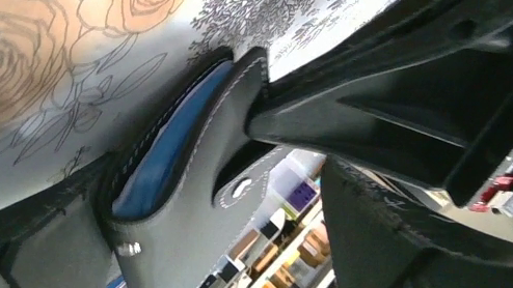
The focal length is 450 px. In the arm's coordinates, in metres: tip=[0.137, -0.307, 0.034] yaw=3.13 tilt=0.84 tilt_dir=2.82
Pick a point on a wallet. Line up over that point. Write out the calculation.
Wallet: at (181, 195)
Spot straight below the gripper: (217, 160)
Offset right in the picture ~ -0.019 m
Offset up in the picture ~ 0.018 m (as if seen from straight overhead; perspective puts the point's pixel below the landing spot)
Picture right, in the arm's axes = (cos(yaw), sin(yaw)) = (cos(3.13), sin(3.13)) = (-1.000, 0.012)
Picture up, in the arm's axes = (-sin(yaw), cos(yaw)) = (-0.012, -1.000)
Move = offset right * picture right + offset up * picture up = -0.019 * (-1.000, 0.012) + 0.018 * (-0.012, -1.000) = (0.019, -0.018) m
Target = tip + move = (0.137, -0.307) + (0.019, -0.018) = (0.156, -0.325) m
Distance to move = sqrt(0.019**2 + (-0.018)**2) = 0.026 m
Lined up before the move (within 0.02 m)? 0.026 >= 0.02, so no
